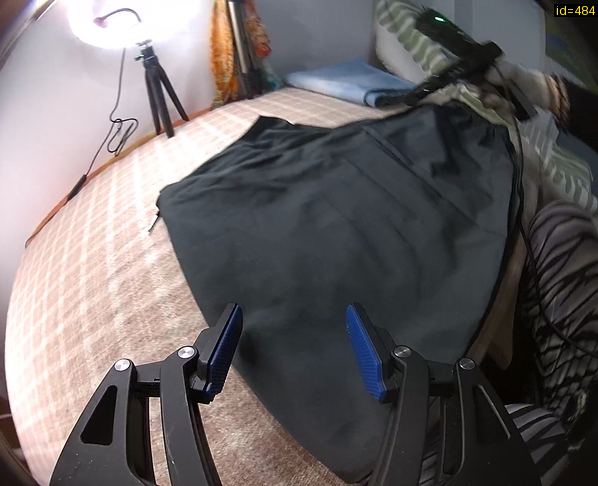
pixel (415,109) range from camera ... 27.1cm
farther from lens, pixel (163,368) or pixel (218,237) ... pixel (218,237)
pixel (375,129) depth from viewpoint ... 24.9cm
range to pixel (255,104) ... 39.8cm
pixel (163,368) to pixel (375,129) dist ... 30.2cm
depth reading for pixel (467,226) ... 15.6cm
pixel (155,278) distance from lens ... 16.3cm
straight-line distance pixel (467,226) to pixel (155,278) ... 26.4cm
